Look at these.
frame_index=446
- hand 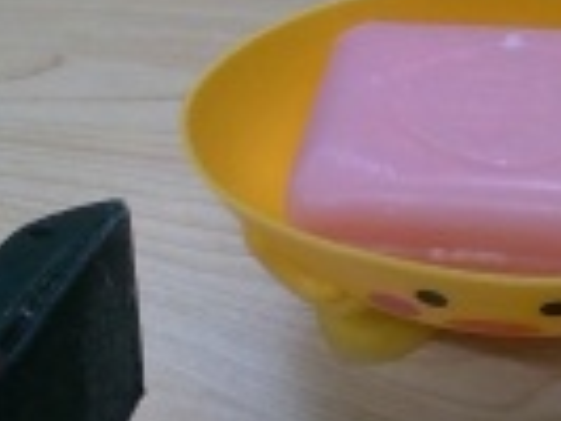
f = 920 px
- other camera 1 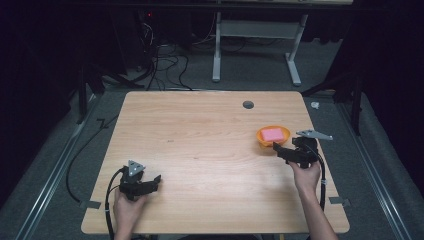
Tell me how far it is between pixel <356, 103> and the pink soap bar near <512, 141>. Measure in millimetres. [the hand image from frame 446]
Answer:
31 mm
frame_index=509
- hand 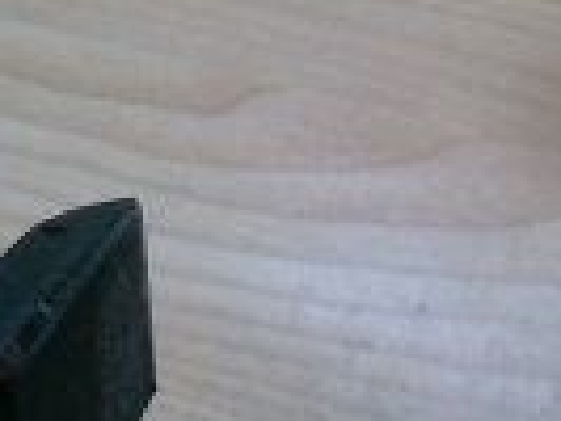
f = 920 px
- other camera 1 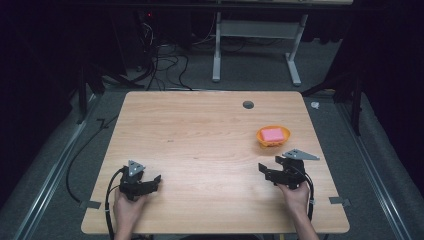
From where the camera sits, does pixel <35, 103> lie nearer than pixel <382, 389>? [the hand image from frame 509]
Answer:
no
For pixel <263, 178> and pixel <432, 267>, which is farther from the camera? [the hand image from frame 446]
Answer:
pixel <263, 178>
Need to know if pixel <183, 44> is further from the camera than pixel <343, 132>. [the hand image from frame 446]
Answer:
yes
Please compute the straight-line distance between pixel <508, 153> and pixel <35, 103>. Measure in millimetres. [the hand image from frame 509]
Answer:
124 mm
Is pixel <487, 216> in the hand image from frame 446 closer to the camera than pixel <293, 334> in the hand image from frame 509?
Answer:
yes
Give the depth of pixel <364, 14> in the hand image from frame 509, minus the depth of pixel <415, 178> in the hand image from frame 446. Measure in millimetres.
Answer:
69 mm
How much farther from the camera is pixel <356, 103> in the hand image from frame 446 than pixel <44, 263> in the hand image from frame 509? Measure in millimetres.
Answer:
88 mm
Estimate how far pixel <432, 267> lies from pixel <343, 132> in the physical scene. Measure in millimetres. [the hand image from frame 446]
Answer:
36 mm
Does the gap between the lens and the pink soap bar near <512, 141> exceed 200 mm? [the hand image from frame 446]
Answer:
no
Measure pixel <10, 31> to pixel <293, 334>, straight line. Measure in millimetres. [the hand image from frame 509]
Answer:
138 mm
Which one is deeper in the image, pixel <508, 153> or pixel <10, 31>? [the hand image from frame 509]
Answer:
pixel <10, 31>
